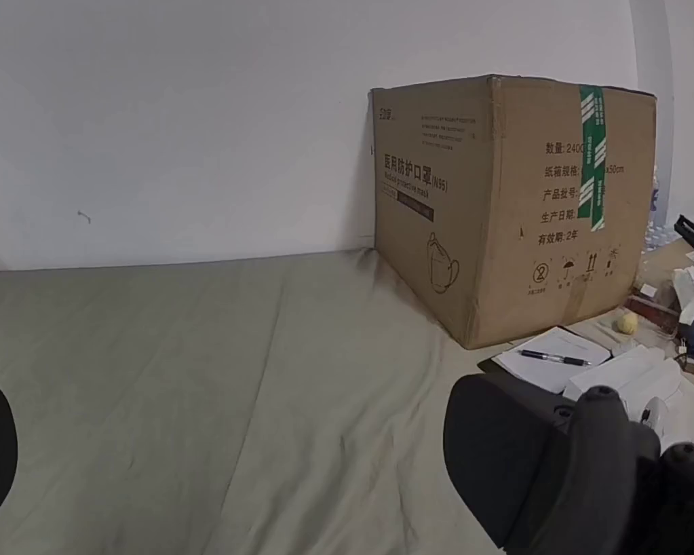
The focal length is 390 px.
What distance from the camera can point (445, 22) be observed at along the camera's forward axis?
1.05 meters

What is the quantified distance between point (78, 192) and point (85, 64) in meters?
0.40

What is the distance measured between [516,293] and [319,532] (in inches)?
21.30

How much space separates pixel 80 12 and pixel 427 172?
42.06 inches

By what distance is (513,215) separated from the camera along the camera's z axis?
65.8 centimetres

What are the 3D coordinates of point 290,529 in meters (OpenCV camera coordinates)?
(-0.042, 0.294, 0.394)

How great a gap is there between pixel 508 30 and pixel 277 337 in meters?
1.25

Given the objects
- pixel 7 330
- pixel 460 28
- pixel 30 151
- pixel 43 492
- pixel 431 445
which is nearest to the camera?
pixel 43 492

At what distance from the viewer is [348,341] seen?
0.77m

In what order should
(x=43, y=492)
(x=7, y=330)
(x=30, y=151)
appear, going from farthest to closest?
(x=30, y=151), (x=7, y=330), (x=43, y=492)

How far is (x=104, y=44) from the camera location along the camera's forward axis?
2.613 feet

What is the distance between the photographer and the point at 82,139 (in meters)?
0.89

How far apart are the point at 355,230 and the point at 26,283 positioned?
1047mm

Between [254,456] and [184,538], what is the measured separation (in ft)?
0.50

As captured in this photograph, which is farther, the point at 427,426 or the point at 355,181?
the point at 355,181

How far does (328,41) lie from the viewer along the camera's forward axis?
98.6cm

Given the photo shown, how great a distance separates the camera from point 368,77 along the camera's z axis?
3.491 feet

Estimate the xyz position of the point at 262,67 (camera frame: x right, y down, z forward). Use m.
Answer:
(-0.215, -0.594, 0.966)

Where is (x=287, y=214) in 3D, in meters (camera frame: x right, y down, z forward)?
(-0.178, -0.192, 1.158)

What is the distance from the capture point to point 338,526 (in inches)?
15.94

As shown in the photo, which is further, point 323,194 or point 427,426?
point 323,194

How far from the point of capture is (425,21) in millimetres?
1036

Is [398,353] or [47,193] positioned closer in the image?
[398,353]
